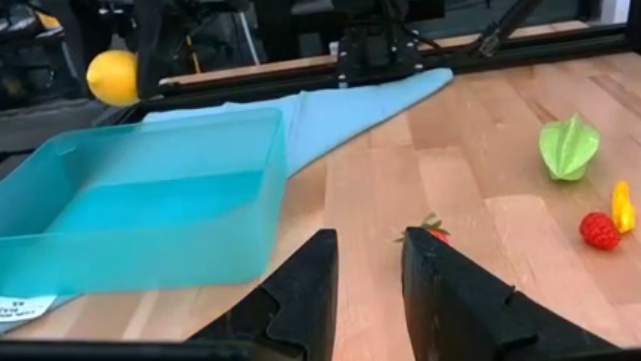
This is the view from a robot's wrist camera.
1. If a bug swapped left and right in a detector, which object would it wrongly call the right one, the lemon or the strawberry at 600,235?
the lemon
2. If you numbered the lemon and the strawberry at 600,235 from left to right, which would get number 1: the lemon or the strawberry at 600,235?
the lemon
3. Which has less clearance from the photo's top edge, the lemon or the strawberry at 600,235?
the lemon
